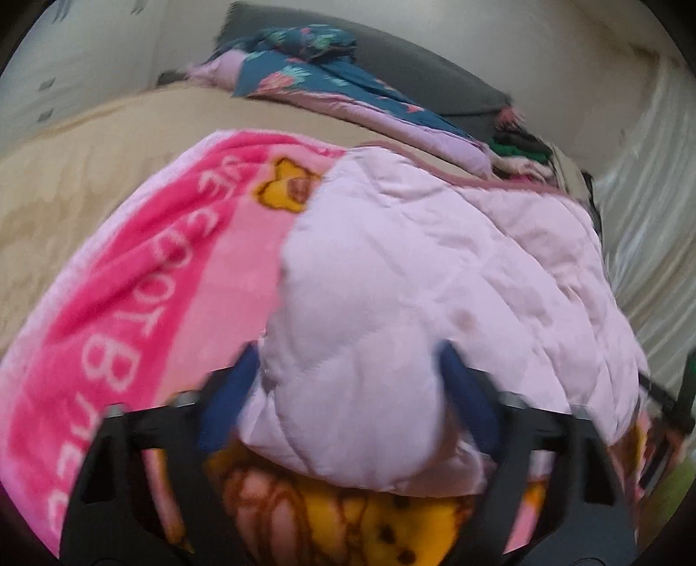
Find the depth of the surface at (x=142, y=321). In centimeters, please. Around 13.8 cm.
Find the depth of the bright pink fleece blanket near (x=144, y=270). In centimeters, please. Around 16.3 cm.
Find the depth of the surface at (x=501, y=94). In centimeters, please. Around 141.6 cm.
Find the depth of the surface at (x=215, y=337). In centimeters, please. Around 15.7 cm.
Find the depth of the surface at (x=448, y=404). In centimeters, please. Around 9.2 cm.
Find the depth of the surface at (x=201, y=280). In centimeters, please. Around 18.6 cm.
